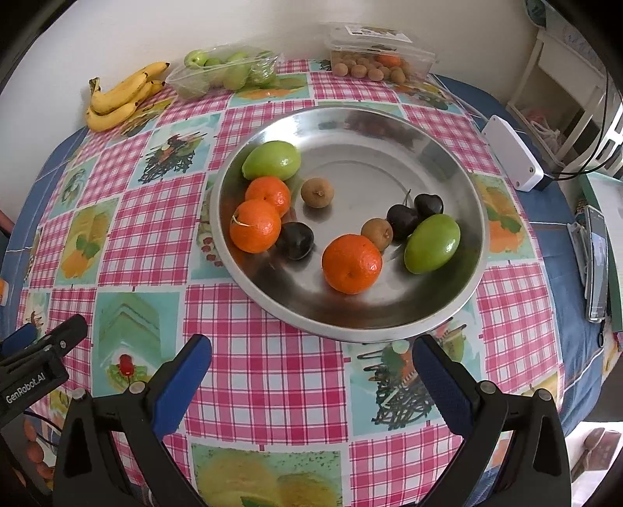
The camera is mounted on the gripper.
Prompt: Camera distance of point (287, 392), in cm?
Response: About 15.3 centimetres

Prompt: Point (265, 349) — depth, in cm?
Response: About 16.5 centimetres

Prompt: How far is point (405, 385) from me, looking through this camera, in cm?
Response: About 15.3 centimetres

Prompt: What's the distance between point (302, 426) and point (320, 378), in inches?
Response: About 1.6 inches

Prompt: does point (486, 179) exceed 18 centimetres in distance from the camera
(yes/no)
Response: Yes

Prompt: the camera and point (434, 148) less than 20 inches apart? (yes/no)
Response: Yes

